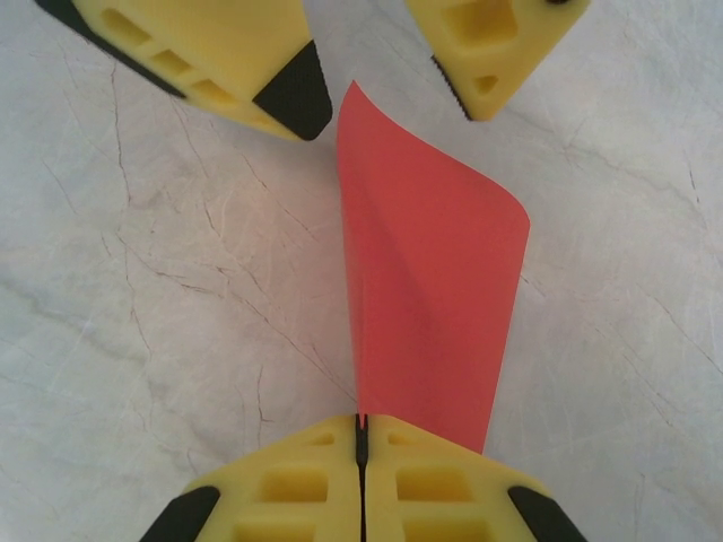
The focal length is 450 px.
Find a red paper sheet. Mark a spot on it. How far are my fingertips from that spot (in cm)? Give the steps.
Where the fingertips would meet: pixel (363, 440), depth ~ 9.3 cm
Red paper sheet: pixel (435, 234), depth ~ 16.7 cm
Ahead = object depth - fingertip depth = 16.7 - 9.3 = 7.4 cm
Right of the fingertips ~ 2.8 cm
Down from the fingertips ~ -5.0 cm
Total distance = sqrt(ahead**2 + right**2 + down**2) = sqrt(7.4**2 + 2.8**2 + (-5.0)**2) = 9.4 cm
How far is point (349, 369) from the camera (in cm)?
14.4
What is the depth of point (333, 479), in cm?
6.6
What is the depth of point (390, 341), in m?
0.149
